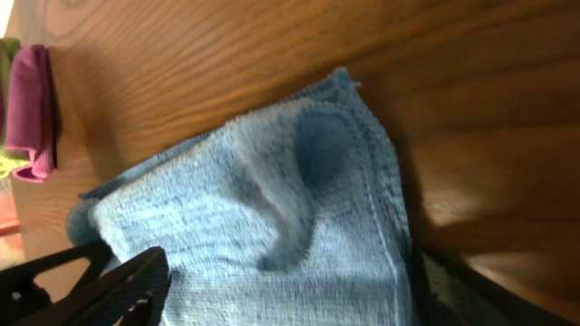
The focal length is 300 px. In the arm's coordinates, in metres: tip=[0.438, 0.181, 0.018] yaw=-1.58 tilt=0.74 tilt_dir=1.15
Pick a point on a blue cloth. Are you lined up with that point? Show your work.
Blue cloth: at (271, 225)
Going straight down, the gripper lands at: (319, 250)
Offset right in the picture ≈ -0.019 m
Offset up in the picture ≈ 0.007 m
Picture right, in the arm's axes = (cos(yaw), sin(yaw)) = (cos(-1.58), sin(-1.58)) = (-0.009, -1.000)
Picture up, in the arm's axes = (-sin(yaw), cos(yaw)) = (1.000, -0.009)
Move = offset right × picture right + offset up × picture up = -0.019 × (-0.009, -1.000) + 0.007 × (1.000, -0.009) = (0.007, 0.019) m
Target = tip + move = (0.438, 0.181) + (0.007, 0.019) = (0.445, 0.200) m
Length of the move = √(0.007² + 0.019²) = 0.02025 m
Lined up (within 0.02 m)? 0.02025 ≥ 0.02, so no
